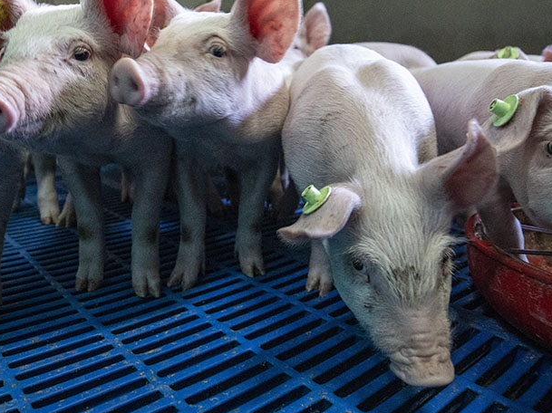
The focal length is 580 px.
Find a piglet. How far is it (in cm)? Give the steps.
Pixel: (76, 96)
Edges: (50, 5), (140, 295)
Apparent size = √((140 - 50)² + (295 - 5)²) = 304 px
True size ≈ 35.7 cm
Distance from the camera = focal length · true size / apparent size = 580 · 35.7 / 304 = 68.1 cm
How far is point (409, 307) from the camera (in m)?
0.56
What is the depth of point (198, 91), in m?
0.67
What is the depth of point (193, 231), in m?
0.83
